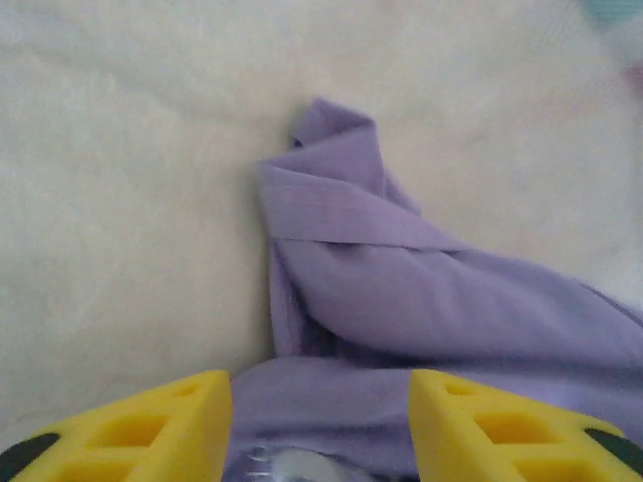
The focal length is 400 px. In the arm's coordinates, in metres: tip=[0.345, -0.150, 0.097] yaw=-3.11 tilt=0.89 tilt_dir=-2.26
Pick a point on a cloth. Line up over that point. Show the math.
Cloth: at (378, 295)
Where the gripper would land: (195, 361)
Gap right in the picture ≈ 0.061 m
Gap up in the picture ≈ 0.024 m
Picture right, in the arm's axes = (cos(yaw), sin(yaw)) = (cos(-3.11), sin(-3.11)) = (-1.000, -0.032)
Picture up, in the arm's axes = (-sin(yaw), cos(yaw)) = (0.032, -1.000)
Move = gap right × picture right + gap up × picture up = 0.061 × (-1.000, -0.032) + 0.024 × (0.032, -1.000) = (-0.060, -0.026) m
Target = tip + move = (0.345, -0.150) + (-0.060, -0.026) = (0.285, -0.176) m
Length of the move = √((-0.060)² + (-0.026)²) = 0.065 m
Lined up to begin with (within 0.02 m)? 0.065 ≥ 0.02, so no
